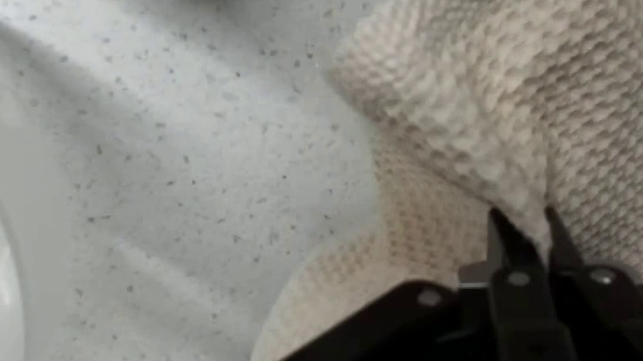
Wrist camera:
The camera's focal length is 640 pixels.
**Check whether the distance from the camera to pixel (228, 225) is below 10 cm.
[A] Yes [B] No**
[B] No

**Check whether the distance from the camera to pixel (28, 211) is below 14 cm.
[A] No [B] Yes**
[A] No

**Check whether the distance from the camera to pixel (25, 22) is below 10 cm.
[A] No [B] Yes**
[A] No

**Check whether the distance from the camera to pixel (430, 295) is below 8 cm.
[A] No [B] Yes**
[A] No

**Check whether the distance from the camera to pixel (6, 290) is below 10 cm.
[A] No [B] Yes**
[A] No

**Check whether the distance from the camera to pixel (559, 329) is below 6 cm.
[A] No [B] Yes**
[A] No

